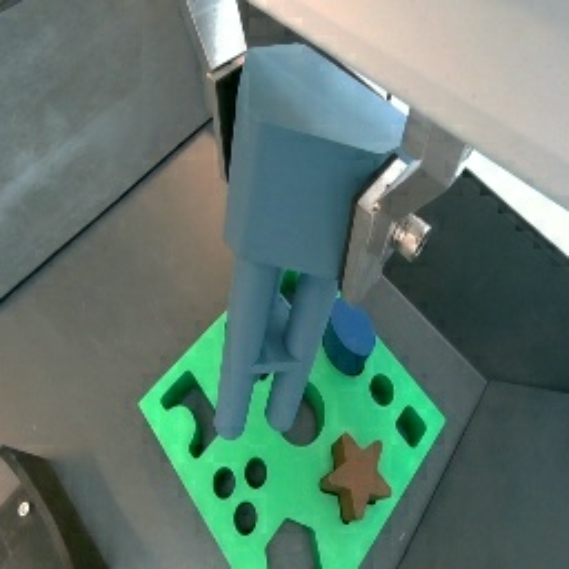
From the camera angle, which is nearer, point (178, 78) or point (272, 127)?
point (272, 127)

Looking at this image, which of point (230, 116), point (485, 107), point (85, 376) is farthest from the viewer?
point (85, 376)

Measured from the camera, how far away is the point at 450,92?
0.066m

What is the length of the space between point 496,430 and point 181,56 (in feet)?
1.879

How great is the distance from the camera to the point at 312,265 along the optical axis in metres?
0.140

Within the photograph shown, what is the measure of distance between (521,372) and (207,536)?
1.248 ft

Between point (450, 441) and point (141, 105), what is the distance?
537 millimetres

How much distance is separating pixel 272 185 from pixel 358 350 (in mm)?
239

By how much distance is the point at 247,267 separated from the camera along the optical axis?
0.146 meters

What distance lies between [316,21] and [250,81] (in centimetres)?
5.6

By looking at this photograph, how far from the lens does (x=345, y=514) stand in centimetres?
31.4

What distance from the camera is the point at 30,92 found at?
436 millimetres

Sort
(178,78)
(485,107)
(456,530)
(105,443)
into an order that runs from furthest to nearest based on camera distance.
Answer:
(178,78)
(105,443)
(456,530)
(485,107)

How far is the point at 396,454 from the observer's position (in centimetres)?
35.3

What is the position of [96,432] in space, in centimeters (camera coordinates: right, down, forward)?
(-20.7, 12.7, 39.3)

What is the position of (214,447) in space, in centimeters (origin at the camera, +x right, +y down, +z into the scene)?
(-6.4, 12.3, 34.6)

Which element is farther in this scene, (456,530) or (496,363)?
(496,363)

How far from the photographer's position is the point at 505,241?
36.2 cm

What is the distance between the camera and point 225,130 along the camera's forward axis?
5.86 inches

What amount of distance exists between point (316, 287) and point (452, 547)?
30.8 cm

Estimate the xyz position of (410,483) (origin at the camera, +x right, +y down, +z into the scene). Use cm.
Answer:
(14.9, 16.9, 38.9)

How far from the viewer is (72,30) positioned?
1.495ft

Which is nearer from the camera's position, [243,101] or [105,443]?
[243,101]
